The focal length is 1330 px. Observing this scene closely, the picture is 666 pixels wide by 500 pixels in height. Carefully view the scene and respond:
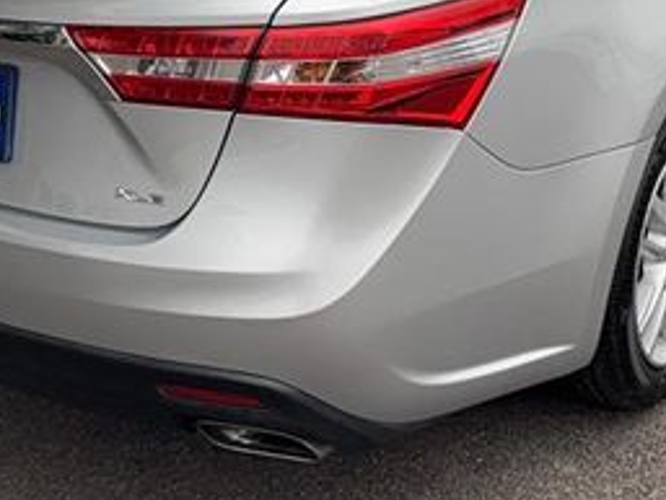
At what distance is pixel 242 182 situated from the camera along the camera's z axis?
2111 millimetres

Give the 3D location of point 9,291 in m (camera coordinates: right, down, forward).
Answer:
(-0.56, 0.07, 2.31)

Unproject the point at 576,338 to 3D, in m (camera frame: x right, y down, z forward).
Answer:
(0.46, 0.17, 2.55)

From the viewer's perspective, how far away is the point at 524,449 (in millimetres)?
2898

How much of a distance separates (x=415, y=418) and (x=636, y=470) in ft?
2.30

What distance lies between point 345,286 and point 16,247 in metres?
0.59

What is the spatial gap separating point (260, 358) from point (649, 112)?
3.08 ft

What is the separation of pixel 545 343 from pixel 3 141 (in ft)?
3.44

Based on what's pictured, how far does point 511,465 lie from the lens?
9.33 feet

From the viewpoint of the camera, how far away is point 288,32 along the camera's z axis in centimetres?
203

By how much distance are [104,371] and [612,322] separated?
3.44ft

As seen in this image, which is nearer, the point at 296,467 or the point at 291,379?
the point at 291,379

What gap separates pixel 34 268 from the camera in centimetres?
227

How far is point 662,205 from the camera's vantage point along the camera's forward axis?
2.83 metres

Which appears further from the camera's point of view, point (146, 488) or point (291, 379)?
point (146, 488)

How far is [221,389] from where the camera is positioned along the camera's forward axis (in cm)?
219

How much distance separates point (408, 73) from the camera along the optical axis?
2.08m

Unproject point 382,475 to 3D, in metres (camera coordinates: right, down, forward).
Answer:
(0.10, 0.47, 2.83)

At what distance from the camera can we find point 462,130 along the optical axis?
7.09 feet

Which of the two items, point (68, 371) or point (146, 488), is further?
point (146, 488)

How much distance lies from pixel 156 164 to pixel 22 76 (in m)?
0.30
